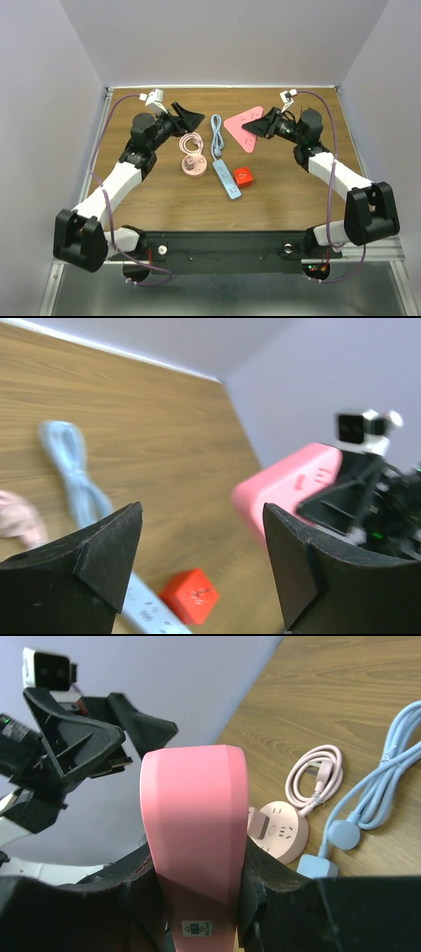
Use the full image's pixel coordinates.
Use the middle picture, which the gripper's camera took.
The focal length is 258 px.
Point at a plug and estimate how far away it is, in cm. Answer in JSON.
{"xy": [191, 595], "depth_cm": 37.8}
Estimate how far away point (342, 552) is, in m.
0.076
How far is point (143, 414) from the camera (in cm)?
54.3
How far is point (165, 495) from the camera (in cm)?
49.8
